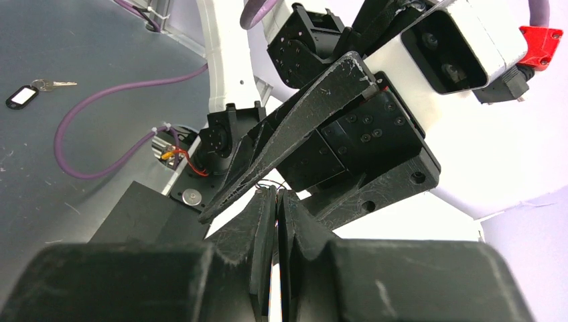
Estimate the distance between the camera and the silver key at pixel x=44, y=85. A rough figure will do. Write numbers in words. Seventeen inches.
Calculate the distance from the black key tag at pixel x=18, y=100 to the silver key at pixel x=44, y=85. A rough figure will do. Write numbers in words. Two inches.
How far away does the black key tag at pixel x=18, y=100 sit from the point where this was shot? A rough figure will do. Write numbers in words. Sixteen inches.
